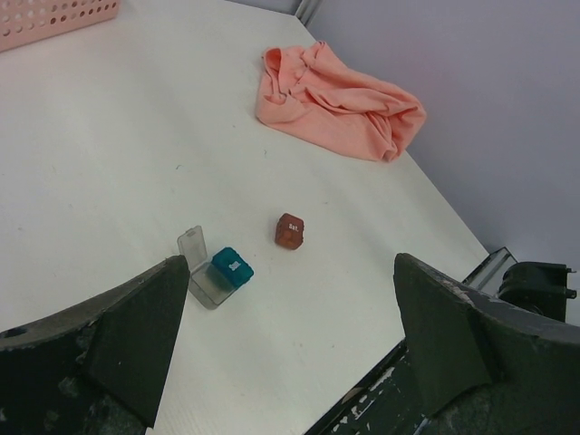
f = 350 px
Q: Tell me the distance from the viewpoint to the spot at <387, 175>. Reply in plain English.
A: The spot at <387, 175> sits 0.643 m from the camera.
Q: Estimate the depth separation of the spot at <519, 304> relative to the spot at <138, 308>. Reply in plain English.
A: The extra depth of the spot at <519, 304> over the spot at <138, 308> is 0.297 m.
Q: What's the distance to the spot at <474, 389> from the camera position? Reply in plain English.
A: The depth of the spot at <474, 389> is 0.083 m.
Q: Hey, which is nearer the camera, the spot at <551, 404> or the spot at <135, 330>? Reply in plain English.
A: The nearer to the camera, of the spot at <551, 404> and the spot at <135, 330>, is the spot at <551, 404>.
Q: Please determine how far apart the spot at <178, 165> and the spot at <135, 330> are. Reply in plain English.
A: The distance from the spot at <178, 165> to the spot at <135, 330> is 0.339 m.
